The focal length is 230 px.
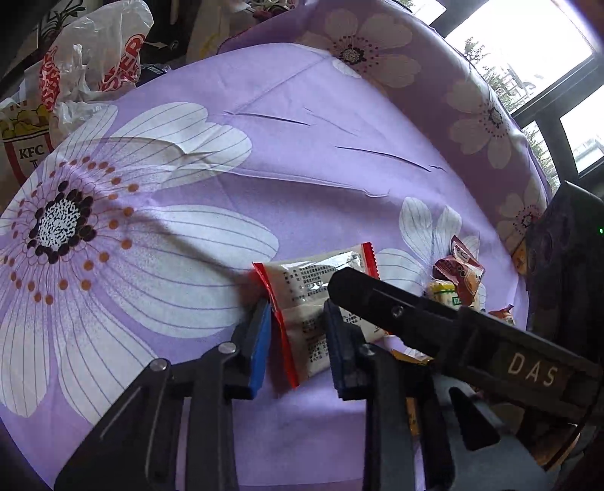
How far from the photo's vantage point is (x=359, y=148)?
206 millimetres

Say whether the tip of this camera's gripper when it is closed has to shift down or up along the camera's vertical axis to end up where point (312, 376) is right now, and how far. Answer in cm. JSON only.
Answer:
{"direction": "down", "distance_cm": 3.9}

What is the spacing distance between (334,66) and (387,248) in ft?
0.93

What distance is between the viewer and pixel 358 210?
0.17 meters

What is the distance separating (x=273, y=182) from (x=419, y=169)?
0.704 ft

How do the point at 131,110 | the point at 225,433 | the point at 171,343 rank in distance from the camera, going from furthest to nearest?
the point at 131,110 → the point at 171,343 → the point at 225,433

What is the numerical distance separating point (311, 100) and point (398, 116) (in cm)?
18.9

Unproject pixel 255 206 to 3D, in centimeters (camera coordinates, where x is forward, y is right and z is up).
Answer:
(13.4, -2.8, 2.4)

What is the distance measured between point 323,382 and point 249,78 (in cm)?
25.4

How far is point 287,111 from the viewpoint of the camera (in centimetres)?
17.6

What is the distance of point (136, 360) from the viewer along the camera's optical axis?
0.257 ft

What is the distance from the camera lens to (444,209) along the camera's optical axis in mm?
245

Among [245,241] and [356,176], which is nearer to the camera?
[245,241]

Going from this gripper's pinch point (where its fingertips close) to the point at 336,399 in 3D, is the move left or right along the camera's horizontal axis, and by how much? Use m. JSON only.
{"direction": "right", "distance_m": 0.021}

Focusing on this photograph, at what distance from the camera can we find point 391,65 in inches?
12.26

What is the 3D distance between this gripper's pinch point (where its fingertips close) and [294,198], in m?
0.07

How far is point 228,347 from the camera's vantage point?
0.252ft

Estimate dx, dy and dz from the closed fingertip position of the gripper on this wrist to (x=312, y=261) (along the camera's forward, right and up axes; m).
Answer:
(0.001, 0.006, 0.027)

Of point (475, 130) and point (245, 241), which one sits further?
point (475, 130)

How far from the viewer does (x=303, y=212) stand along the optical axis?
0.15 m

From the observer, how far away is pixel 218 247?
0.12 meters

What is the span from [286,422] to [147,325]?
0.293 feet

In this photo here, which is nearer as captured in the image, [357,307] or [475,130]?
[357,307]

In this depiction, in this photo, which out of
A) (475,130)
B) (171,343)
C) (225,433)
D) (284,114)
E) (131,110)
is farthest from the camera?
(475,130)

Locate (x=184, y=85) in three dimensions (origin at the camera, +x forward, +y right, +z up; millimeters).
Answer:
(139, -98, 134)

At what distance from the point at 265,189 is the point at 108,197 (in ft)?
0.32

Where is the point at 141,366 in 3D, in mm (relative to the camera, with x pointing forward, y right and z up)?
(79, -76, -56)
